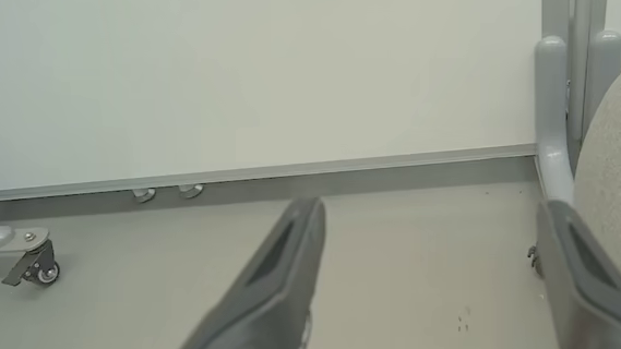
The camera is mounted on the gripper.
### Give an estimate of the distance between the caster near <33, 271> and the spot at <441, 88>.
Somewhere around 0.641 m.

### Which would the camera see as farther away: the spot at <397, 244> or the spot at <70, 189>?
The spot at <70, 189>, I'd say.

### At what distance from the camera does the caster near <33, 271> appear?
I'd say 0.853 m.

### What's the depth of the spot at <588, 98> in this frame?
0.648 m from the camera.

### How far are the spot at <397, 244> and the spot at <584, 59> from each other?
Just about 0.349 m.

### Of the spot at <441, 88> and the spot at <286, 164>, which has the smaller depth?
Looks like the spot at <441, 88>.

